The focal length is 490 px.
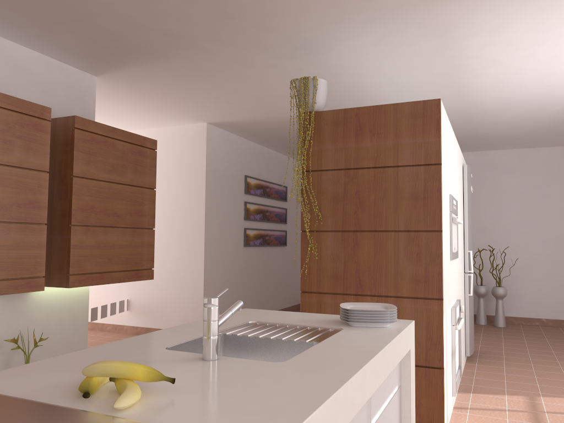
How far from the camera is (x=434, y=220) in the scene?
2.91 metres

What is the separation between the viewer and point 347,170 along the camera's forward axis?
10.3 ft

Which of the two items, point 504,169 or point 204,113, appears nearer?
point 204,113

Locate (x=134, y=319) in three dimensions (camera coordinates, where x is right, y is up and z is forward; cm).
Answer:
(-179, -131, 590)

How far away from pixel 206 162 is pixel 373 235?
3.04 m

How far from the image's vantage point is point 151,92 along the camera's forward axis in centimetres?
453

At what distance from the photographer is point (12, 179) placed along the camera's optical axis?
296cm

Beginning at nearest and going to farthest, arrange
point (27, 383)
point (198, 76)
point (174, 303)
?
1. point (27, 383)
2. point (198, 76)
3. point (174, 303)

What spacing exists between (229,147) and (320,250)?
3259 millimetres

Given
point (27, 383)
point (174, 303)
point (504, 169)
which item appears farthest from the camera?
point (504, 169)

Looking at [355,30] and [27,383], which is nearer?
[27,383]

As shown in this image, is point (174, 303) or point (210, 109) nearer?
point (210, 109)

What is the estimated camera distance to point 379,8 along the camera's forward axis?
9.38 ft

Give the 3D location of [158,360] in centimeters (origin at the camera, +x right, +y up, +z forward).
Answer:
(-34, -41, 135)

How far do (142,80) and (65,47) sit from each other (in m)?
0.79

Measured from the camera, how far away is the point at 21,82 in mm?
3449

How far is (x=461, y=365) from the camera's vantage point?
3810mm

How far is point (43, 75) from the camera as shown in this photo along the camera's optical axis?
3617mm

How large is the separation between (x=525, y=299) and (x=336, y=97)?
4357 millimetres

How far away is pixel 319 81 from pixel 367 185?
77 cm

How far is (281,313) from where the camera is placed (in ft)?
7.38

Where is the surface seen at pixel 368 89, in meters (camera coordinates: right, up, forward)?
(0.78, 1.09, 4.37)

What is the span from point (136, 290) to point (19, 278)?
2.95 m
